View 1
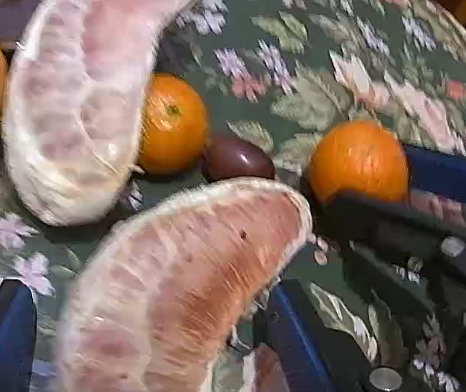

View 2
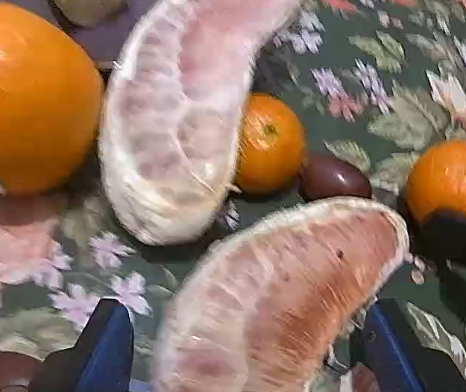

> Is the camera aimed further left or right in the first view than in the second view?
right
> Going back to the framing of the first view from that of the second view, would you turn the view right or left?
right
